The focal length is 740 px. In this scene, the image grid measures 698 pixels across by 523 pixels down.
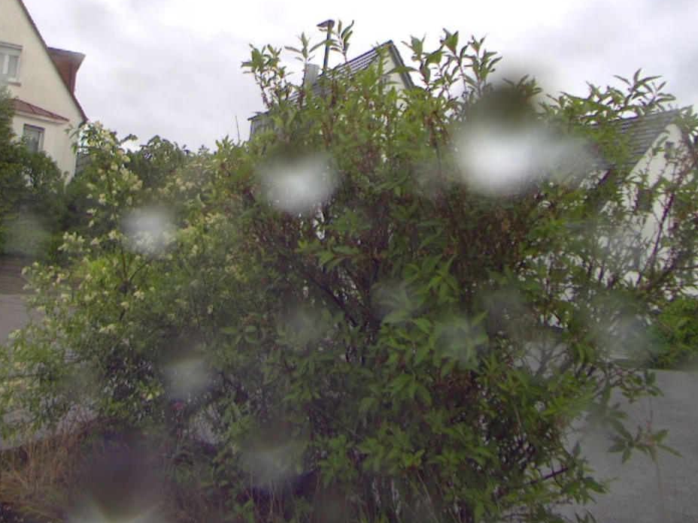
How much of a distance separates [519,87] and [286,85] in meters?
0.76

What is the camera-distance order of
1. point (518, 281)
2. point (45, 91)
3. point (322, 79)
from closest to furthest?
point (518, 281), point (322, 79), point (45, 91)

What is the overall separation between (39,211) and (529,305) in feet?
80.8

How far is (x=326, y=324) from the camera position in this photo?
252cm

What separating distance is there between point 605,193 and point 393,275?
765 mm

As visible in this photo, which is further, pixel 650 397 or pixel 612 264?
pixel 612 264

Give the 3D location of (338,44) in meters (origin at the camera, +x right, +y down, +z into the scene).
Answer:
(-0.04, -0.68, 2.43)

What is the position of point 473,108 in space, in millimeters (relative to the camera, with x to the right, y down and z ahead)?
(350, -429, 2242)

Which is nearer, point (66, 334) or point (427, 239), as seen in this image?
point (427, 239)

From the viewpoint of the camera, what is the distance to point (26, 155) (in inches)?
933

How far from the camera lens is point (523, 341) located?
2.34m

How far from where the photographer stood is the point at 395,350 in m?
2.53

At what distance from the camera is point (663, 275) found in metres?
2.66

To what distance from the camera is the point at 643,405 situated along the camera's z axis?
2727 millimetres

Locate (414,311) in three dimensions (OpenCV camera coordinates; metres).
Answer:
(0.17, 0.13, 2.12)

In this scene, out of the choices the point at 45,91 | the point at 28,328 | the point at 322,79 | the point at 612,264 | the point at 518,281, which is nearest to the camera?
the point at 518,281

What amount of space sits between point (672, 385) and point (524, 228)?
0.60 meters

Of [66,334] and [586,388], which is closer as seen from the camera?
[586,388]

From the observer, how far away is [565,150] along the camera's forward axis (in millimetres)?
2198

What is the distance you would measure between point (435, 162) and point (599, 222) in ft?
2.39

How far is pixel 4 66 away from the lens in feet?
84.1

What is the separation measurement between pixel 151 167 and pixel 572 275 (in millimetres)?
37478

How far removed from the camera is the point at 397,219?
93.1 inches
